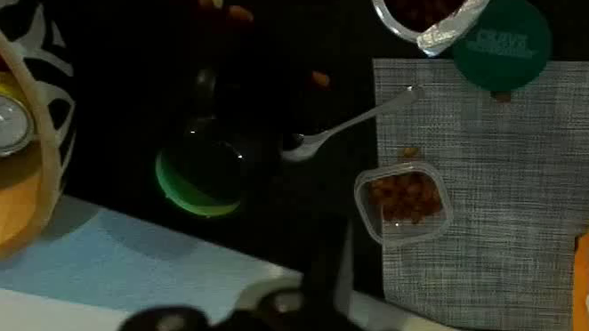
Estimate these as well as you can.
Q: Point to the spoon, then give the depth in cm.
A: 352,123, 64 cm
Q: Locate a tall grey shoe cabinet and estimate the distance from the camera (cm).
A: No tall grey shoe cabinet in view.
